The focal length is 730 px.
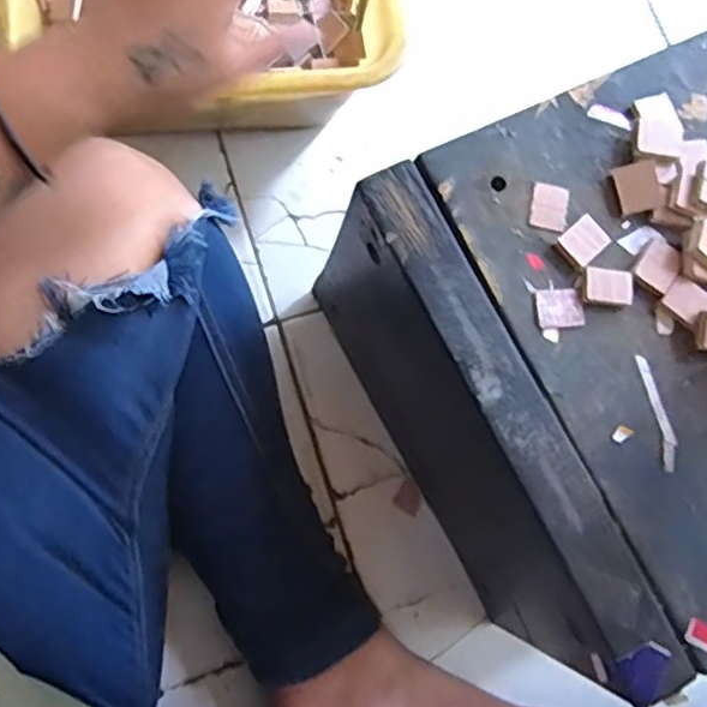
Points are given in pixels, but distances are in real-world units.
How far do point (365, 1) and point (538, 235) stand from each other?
0.26 metres

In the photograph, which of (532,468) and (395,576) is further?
(395,576)

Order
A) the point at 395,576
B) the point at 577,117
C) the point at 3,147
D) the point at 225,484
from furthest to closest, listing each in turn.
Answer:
the point at 395,576 → the point at 225,484 → the point at 577,117 → the point at 3,147

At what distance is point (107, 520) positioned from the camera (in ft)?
1.30

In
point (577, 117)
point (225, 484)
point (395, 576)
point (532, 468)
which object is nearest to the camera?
point (532, 468)

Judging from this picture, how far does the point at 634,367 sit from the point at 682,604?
0.11 meters

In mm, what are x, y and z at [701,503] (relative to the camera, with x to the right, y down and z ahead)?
(165, 71, 370)

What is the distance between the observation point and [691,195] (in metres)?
0.38

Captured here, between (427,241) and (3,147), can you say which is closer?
(3,147)

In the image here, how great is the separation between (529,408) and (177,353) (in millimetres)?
190

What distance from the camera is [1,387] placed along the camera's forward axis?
37.4cm

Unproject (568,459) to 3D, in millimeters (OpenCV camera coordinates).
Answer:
(102, 50, 364)

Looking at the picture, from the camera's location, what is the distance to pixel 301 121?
590mm

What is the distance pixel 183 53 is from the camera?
1.032ft

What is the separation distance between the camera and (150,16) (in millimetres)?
311

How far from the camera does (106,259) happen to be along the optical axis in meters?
0.39

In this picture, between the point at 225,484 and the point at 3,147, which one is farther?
the point at 225,484

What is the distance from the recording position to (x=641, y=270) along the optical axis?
0.38m

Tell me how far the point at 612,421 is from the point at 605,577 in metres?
0.07

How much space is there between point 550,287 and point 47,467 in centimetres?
27.4

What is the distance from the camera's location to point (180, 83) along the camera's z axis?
1.045 ft

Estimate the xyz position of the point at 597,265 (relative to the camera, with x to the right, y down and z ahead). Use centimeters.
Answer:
(12.1, -4.5, 37.8)

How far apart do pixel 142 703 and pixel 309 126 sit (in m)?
0.43
